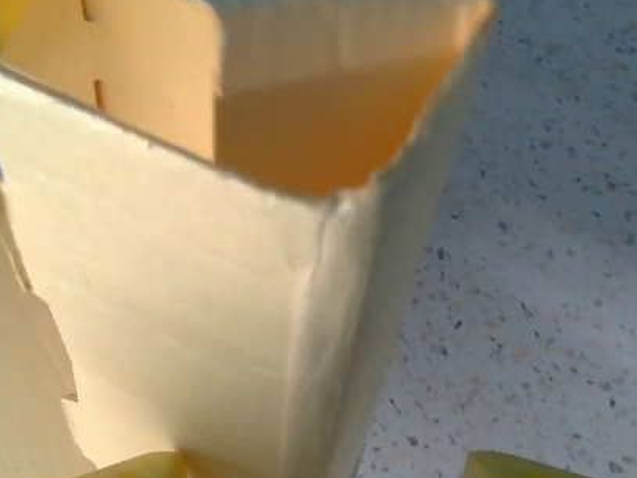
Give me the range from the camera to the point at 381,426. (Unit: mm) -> 244
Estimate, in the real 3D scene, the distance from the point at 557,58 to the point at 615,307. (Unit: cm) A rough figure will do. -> 10
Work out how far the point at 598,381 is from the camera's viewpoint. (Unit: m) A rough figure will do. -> 0.21
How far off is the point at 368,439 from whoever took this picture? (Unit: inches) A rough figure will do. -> 10
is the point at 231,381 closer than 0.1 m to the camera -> yes
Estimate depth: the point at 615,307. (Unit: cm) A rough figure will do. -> 21
